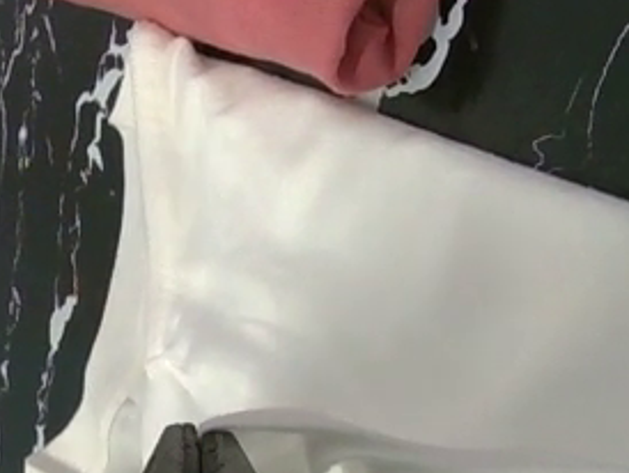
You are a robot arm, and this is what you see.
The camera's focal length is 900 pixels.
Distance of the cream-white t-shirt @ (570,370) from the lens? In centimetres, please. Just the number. 20.4
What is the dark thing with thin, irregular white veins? A black marble-patterned surface
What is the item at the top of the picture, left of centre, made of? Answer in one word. Fabric
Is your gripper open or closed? Your gripper is closed, with its finger tips together.
